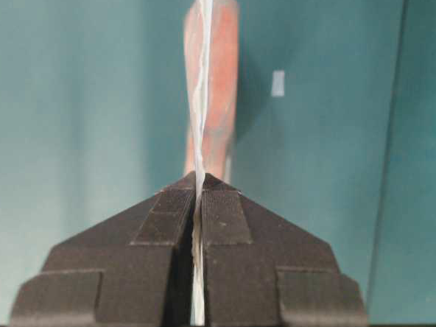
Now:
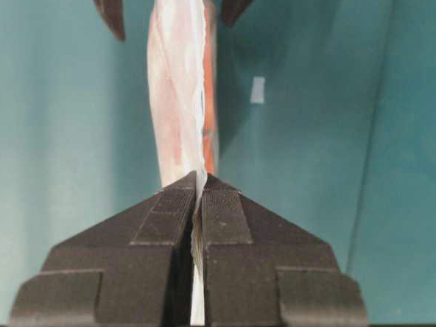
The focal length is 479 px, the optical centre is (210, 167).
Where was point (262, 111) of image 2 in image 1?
[282, 105]
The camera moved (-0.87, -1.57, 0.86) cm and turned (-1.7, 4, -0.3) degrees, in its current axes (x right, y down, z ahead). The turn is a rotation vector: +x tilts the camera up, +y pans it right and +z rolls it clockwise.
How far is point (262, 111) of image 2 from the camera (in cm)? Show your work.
Match in image 1: (282, 105)
Lens distortion: small
Without the rotation = (282, 105) rotated by (1.7, -4, 0.3) degrees = (249, 91)
Disparity in y = 91 - 111 = -20 px
Pixels from centre = 91 - 167 = -76 px
Depth = (focal length · move down - pixels from centre · move ahead) / disparity = (479 · (-1.57) - (-76) · 0.86) / (-20) = (-752.03 - (-65.36)) / (-20) = -686.67 / (-20) = 34.3 cm
